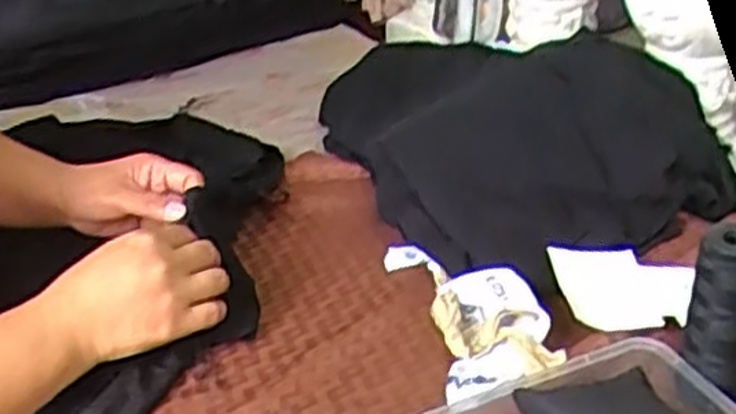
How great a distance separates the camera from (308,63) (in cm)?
106.8

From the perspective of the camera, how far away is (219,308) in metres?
0.610

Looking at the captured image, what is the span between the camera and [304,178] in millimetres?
831

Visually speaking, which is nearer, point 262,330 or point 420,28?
point 262,330

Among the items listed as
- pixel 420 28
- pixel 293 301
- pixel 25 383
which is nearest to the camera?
pixel 25 383

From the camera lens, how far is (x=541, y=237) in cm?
67.8

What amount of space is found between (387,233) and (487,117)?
0.143 metres

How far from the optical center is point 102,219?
69.6 cm

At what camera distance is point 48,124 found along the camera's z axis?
961 millimetres

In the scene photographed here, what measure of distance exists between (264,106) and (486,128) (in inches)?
11.77

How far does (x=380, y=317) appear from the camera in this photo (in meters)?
0.650

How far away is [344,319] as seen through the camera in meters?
0.651

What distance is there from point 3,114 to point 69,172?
0.373 metres

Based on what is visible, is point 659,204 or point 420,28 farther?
point 420,28

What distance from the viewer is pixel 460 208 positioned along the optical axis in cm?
68.1

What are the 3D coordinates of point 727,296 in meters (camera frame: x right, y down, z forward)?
(0.202, 0.050, 0.523)

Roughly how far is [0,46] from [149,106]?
0.582 feet

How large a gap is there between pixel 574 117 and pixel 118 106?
515 millimetres

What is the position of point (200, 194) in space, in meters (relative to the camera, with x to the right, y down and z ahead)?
(-0.131, -0.010, 0.713)

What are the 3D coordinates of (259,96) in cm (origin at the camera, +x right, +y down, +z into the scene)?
(-11.8, -11.9, 99.2)

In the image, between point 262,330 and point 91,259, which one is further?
point 262,330

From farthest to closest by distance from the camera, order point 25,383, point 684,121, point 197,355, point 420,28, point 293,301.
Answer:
point 420,28, point 684,121, point 293,301, point 197,355, point 25,383
